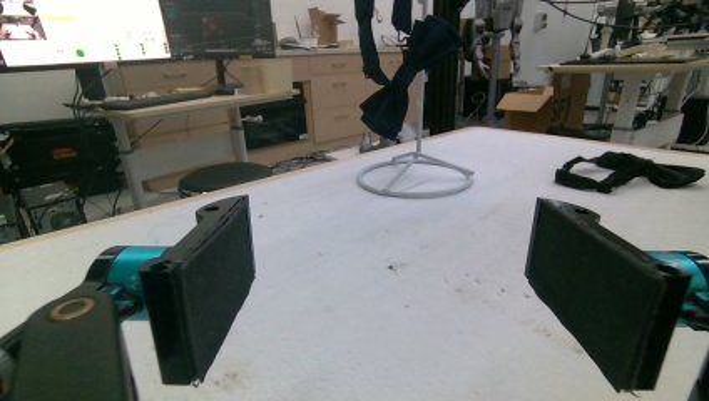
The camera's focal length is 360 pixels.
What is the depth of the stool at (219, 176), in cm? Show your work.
Physical size ≈ 29.4 cm
Endpoints: (178, 186), (264, 166)
Apparent size = √((264 − 178)² + (186 − 166)²) = 88 px
Distance from the camera = focal length × physical size ÷ apparent size = 360 × 29.4 ÷ 88 = 120.3 cm
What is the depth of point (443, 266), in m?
0.252
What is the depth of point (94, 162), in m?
2.248
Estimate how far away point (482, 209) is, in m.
0.340
